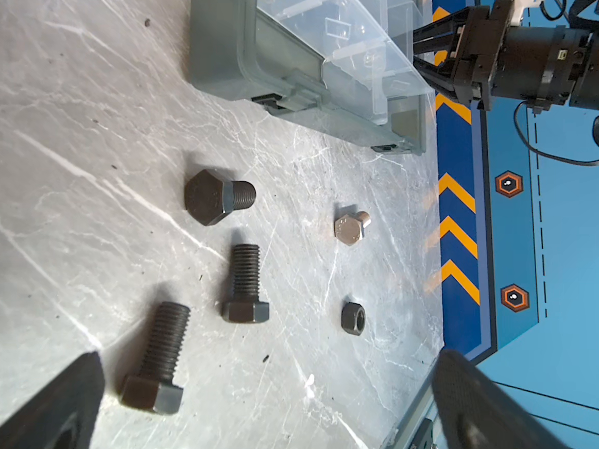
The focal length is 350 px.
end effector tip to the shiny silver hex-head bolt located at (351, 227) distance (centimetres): 22
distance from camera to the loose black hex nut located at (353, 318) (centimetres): 31
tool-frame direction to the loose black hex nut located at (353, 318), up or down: down
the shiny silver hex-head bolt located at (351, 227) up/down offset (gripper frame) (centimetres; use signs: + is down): 9
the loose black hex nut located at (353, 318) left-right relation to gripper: right
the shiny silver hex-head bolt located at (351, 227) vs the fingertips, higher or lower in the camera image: higher
